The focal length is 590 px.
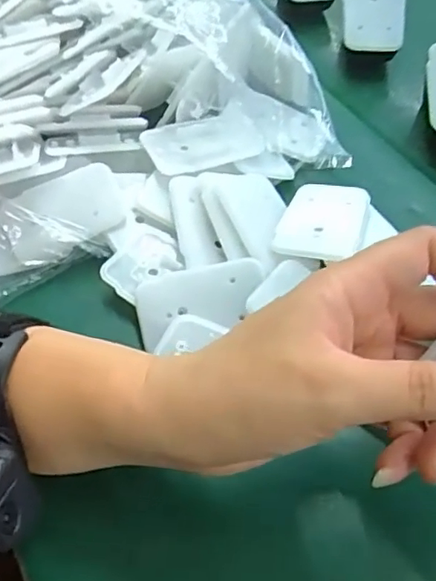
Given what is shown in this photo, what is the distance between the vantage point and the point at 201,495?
26.4 centimetres

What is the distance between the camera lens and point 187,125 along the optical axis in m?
0.365

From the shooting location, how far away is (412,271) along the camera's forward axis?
213 millimetres

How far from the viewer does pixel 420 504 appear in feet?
0.836

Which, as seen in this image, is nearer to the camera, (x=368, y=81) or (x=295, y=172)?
(x=295, y=172)

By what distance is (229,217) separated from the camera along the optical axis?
327 mm

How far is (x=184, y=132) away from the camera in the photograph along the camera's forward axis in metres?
0.365

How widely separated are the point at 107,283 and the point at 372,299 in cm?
16.3

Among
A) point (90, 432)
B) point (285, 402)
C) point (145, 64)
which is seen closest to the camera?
point (285, 402)

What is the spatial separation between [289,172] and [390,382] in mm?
211

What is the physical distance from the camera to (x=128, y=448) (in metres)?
0.209

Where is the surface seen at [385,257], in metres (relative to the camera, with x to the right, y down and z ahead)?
(0.057, -0.011, 0.208)

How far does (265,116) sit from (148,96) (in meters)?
0.075

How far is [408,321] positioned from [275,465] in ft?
0.307

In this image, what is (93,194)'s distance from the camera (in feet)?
1.126

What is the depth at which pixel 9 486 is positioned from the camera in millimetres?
203

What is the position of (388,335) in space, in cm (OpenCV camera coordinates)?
(6.2, 1.7, 22.0)

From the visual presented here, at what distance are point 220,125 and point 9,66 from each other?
5.20 inches

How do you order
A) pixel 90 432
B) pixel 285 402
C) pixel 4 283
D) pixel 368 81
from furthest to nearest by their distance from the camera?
pixel 368 81
pixel 4 283
pixel 90 432
pixel 285 402

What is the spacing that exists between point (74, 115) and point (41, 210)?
0.245 ft

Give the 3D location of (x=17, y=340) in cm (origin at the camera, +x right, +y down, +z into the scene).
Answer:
(-8.1, 2.0, 23.4)

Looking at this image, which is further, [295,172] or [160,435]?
[295,172]
